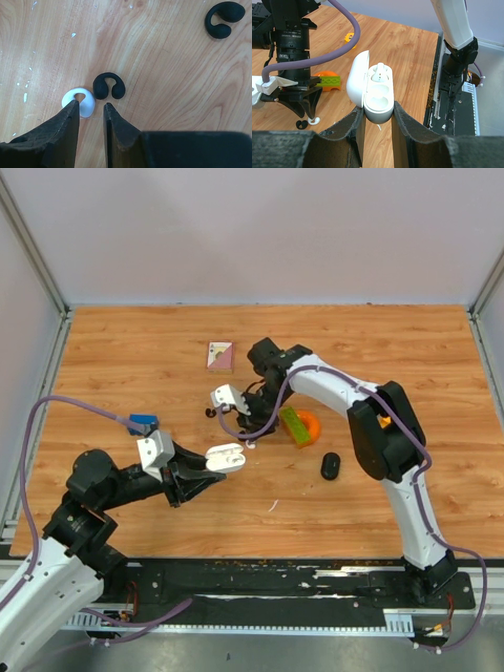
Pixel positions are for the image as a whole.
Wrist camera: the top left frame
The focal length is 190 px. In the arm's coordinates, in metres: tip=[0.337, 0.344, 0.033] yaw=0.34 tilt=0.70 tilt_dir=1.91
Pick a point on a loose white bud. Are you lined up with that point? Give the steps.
Loose white bud: at (86, 99)
Where the gripper would land if lowered straight down: (91, 101)
Error right in the image ≈ -0.003 m
Error up in the image ≈ 0.002 m
Image right, in the arm's axes = (cos(yaw), sin(yaw)) = (cos(0.34), sin(0.34)) = (0.943, 0.333)
Image up, in the arm's axes = (-sin(yaw), cos(yaw)) = (-0.333, 0.943)
Move = error right · image right + error up · image up = -0.003 · (0.943, 0.333) + 0.002 · (-0.333, 0.943) = (-0.003, 0.001) m
Target = tip + move = (0.337, 0.344) + (-0.003, 0.001) = (0.334, 0.345) m
Distance to move = √((-0.003)² + 0.001²) = 0.003 m
Lined up (within 0.02 m)? 0.003 < 0.02, so yes
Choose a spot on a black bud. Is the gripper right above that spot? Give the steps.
Black bud: at (103, 76)
Where the gripper would land if lowered straight down: (91, 101)
Error right in the image ≈ 0.011 m
Error up in the image ≈ 0.023 m
Image right, in the arm's axes = (cos(yaw), sin(yaw)) = (cos(0.34), sin(0.34)) = (0.943, 0.333)
Image up, in the arm's axes = (-sin(yaw), cos(yaw)) = (-0.333, 0.943)
Move = error right · image right + error up · image up = 0.011 · (0.943, 0.333) + 0.023 · (-0.333, 0.943) = (0.003, 0.025) m
Target = tip + move = (0.337, 0.344) + (0.003, 0.025) = (0.340, 0.369) m
Distance to move = √(0.003² + 0.025²) = 0.025 m
Lined up (within 0.02 m)? 0.025 ≥ 0.02, so no
